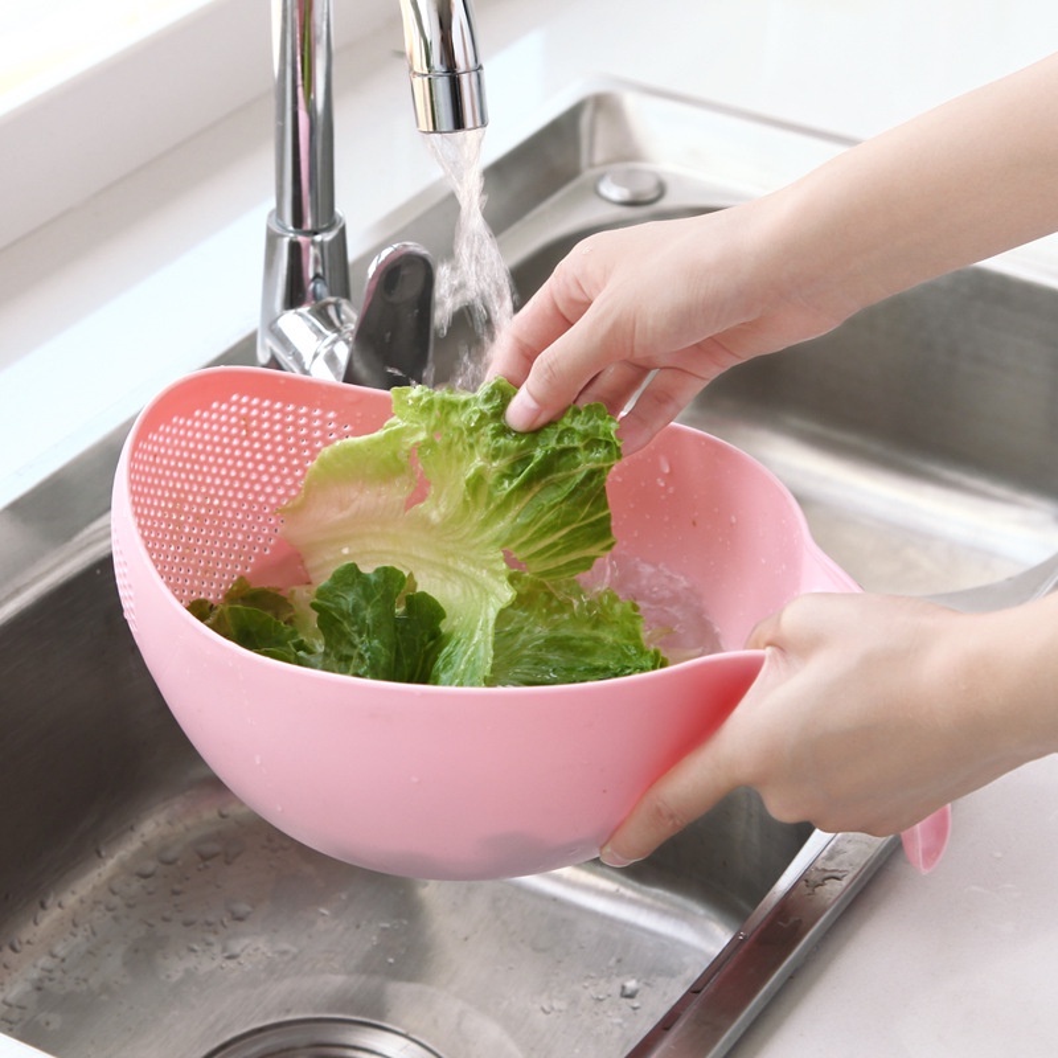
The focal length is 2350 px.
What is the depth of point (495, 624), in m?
0.919
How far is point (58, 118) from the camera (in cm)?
119.0
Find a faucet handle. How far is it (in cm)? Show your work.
Pixel: (396, 318)
Opposite edges: (382, 385), (410, 242)
Apparent span = √((410 − 382)² + (385 − 242)²) = 146 px
Actual span ≈ 6.3 cm
Depth = focal length × actual span ÷ apparent span = 2350 × 6.3 ÷ 146 = 101.4 cm
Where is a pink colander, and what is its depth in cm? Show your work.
Pixel: (409, 733)
Opposite edges: (118, 585), (737, 696)
Apparent span = √((737 − 118)² + (696 − 585)²) = 629 px
Actual span ≈ 22.3 cm
Depth = focal length × actual span ÷ apparent span = 2350 × 22.3 ÷ 629 = 83.3 cm
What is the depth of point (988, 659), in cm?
80.3
